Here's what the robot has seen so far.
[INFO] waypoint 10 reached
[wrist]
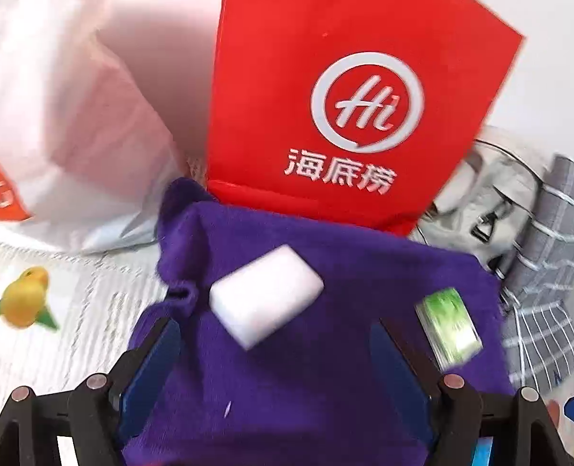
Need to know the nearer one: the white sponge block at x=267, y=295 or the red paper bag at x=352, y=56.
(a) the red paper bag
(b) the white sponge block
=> a
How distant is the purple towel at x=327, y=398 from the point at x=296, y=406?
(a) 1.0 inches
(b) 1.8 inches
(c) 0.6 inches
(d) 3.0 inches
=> a
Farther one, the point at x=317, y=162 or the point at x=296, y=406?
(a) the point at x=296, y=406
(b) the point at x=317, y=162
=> b
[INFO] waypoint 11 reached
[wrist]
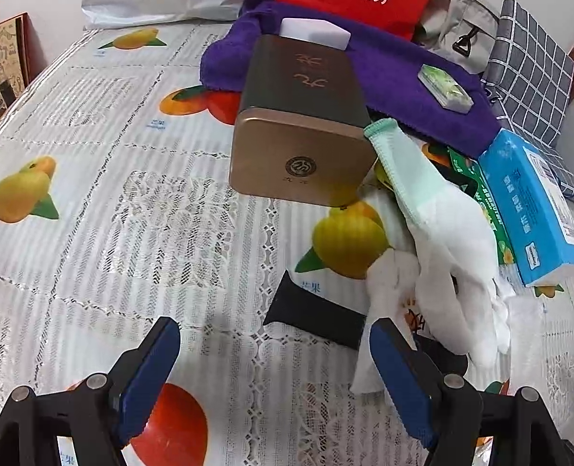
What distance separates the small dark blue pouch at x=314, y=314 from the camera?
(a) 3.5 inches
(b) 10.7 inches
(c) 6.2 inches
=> c
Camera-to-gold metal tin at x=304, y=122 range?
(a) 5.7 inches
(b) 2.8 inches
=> a
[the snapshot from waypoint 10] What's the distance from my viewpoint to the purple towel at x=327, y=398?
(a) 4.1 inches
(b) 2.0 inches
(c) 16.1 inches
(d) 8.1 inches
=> d
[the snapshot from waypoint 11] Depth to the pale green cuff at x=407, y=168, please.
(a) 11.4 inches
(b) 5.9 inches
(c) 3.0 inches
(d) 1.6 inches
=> b
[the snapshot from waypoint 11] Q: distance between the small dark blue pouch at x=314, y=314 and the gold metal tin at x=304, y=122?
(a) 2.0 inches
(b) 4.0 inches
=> b
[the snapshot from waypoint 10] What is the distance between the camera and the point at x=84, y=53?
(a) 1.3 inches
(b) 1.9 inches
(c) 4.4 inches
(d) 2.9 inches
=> c
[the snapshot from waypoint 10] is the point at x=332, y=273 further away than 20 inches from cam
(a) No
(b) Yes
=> a
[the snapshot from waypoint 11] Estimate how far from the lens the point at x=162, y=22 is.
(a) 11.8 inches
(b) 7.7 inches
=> a
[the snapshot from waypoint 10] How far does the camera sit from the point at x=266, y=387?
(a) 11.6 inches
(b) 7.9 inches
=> b
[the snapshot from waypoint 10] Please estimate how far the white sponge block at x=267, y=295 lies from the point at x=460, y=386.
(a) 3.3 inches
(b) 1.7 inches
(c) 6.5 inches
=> c
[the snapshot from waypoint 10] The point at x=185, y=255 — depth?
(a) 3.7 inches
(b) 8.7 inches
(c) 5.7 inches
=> b
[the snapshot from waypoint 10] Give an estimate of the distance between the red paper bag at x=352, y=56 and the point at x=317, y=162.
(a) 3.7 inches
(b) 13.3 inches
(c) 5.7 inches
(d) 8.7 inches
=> a
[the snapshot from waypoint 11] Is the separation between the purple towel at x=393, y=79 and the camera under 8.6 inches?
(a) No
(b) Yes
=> a
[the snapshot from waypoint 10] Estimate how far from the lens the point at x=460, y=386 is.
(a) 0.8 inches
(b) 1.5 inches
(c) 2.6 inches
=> c
